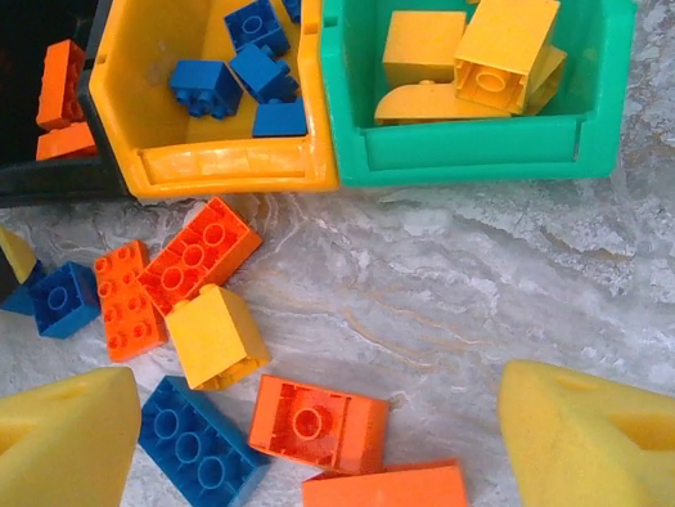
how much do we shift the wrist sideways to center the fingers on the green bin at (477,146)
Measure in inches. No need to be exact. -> 3 inches to the right.
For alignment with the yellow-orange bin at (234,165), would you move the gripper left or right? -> Left.
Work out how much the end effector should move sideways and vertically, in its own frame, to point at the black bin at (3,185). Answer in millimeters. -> You'd move 193 millimeters to the left and 53 millimeters down.
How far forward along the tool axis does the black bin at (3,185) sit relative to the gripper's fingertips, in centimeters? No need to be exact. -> 21 centimeters.
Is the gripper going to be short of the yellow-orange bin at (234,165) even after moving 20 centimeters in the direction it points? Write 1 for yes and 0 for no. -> 0
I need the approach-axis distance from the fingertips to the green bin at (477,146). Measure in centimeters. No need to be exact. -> 14 centimeters.
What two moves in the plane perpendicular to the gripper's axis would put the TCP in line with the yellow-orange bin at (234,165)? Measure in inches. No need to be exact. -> 2 inches to the left / 1 inch down.
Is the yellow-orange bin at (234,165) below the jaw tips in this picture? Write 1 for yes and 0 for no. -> 0.
